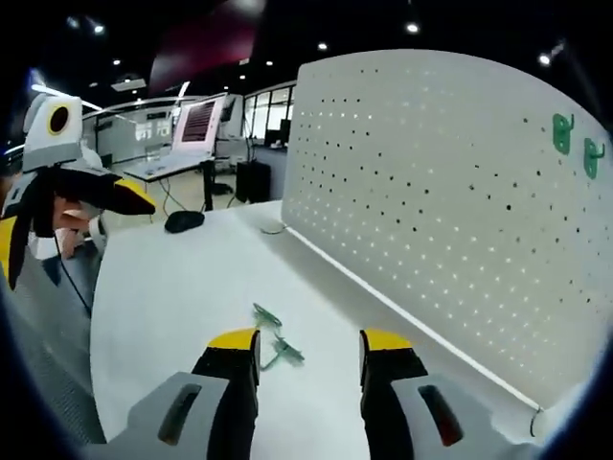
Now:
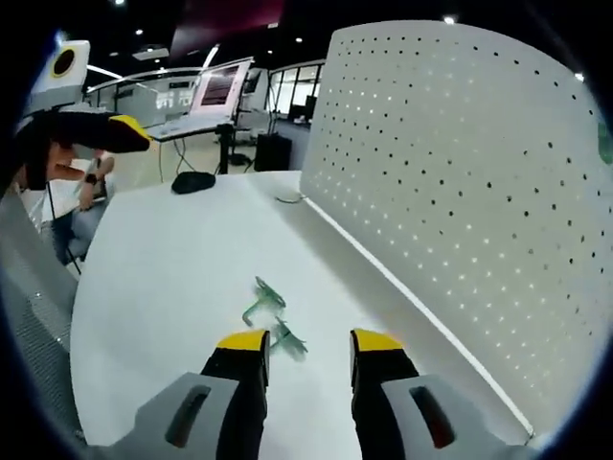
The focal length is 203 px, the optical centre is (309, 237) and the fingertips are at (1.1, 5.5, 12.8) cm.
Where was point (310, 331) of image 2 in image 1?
[305, 342]
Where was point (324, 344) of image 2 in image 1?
[320, 354]
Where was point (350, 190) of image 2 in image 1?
[326, 218]
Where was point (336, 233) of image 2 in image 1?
[319, 257]
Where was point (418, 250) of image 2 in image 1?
[391, 264]
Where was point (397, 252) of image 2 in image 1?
[372, 267]
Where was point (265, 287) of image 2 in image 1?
[263, 312]
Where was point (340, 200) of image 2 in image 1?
[319, 227]
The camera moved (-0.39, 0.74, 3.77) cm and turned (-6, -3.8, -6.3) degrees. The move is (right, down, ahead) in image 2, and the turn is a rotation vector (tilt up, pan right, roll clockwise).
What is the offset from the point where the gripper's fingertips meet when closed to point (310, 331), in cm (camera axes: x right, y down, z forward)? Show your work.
In image 1: (305, 342)
Lens distortion: too large to triangulate
Estimated depth ≈ 18.6 cm
Right of the camera ≈ 0.0 cm
Down from the camera ≈ 9.3 cm
Offset = (right, down, depth) − fingertips = (0.0, 9.3, 18.6) − (1.1, 5.5, 12.8) = (-1.1, 3.8, 5.8) cm
Would closing now pinch that exact spot? no
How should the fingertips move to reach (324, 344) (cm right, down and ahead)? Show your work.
In image 1: (320, 354)
Lens distortion: too large to triangulate
Estimated depth ≈ 17.6 cm
Right of the camera ≈ 1.4 cm
Down from the camera ≈ 10.4 cm
Offset = (right, down, depth) − fingertips = (1.4, 10.4, 17.6) − (1.1, 5.5, 12.8) = (0.3, 4.9, 4.8) cm
Would closing now pinch that exact spot? no
